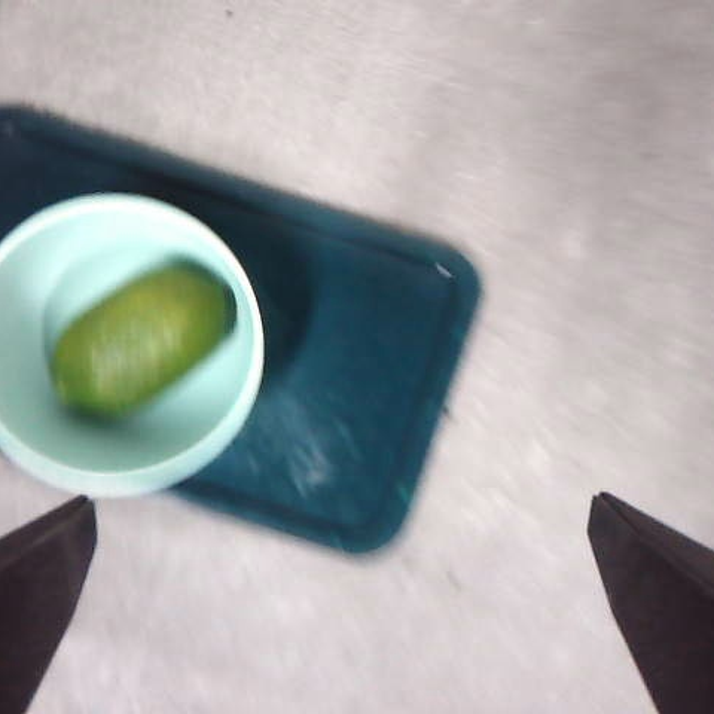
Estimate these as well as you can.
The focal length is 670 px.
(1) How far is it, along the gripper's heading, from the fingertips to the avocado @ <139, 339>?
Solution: Around 0.16 m to go.
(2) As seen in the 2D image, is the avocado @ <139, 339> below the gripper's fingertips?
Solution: Nope.
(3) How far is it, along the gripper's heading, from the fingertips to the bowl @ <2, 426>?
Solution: Around 0.14 m to go.
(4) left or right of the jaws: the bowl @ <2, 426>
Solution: Left!
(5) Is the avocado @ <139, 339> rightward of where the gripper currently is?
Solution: Nope
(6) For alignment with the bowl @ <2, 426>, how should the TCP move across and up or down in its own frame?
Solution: Move the gripper 0.14 m left and 0.05 m down.
